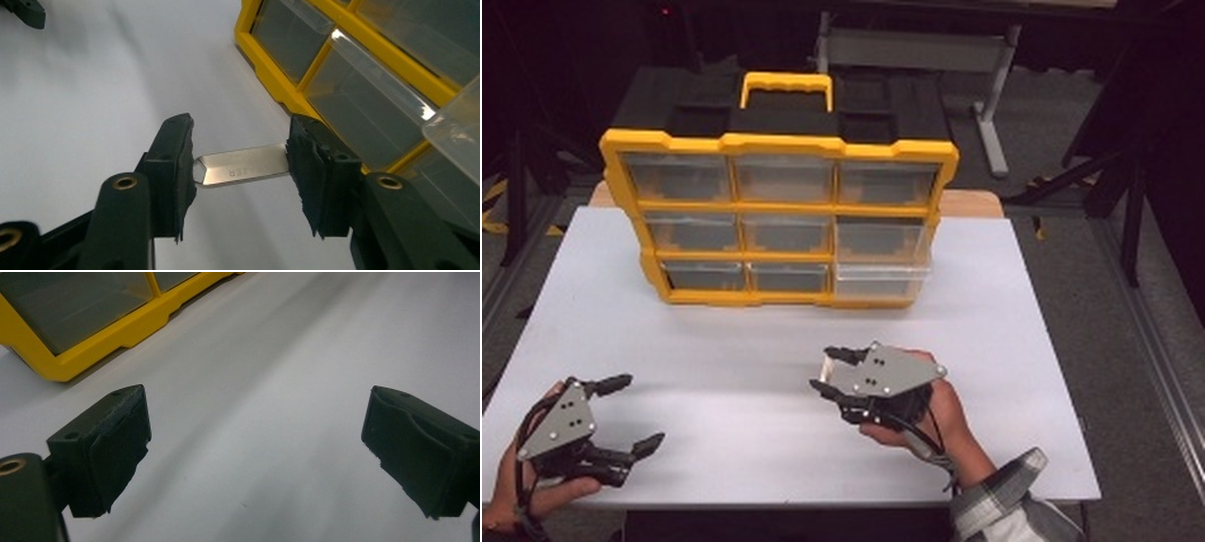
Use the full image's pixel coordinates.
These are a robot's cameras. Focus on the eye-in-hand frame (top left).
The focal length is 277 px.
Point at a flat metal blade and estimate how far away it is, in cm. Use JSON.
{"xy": [241, 164], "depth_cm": 9.0}
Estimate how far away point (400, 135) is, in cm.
21.7
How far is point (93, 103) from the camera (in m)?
0.247
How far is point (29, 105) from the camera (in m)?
0.226
